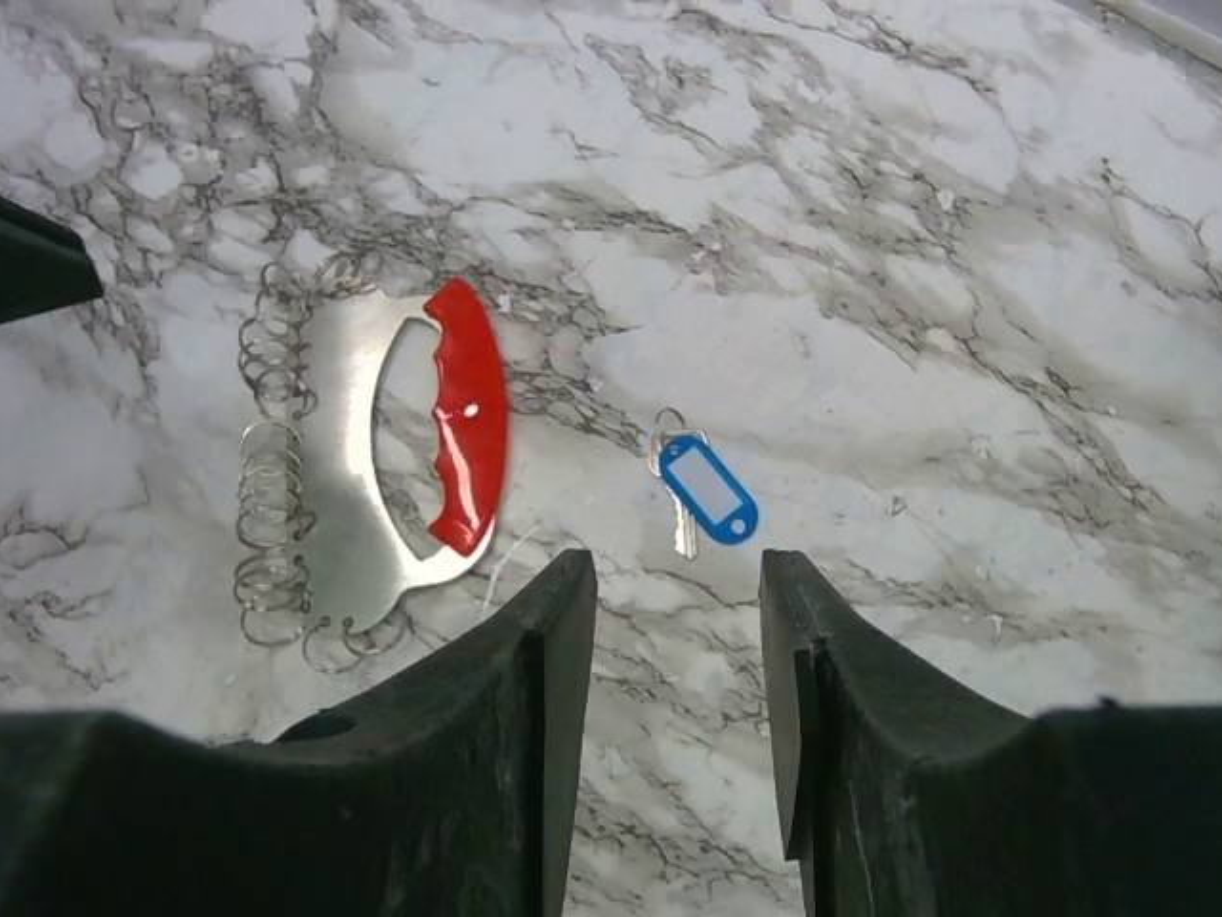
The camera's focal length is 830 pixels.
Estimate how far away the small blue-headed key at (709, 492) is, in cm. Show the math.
Physical size ~ 5.0 cm
Endpoints: (666, 441), (748, 537)
Size in pixels = sqrt((748 - 666)**2 + (537 - 441)**2) = 126 px
Distance from the camera = focal length * physical size / size in pixels = 830 * 5.0 / 126 = 32.9 cm
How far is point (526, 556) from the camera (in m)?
0.317
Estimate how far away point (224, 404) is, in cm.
33.3
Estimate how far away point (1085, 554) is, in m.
0.326
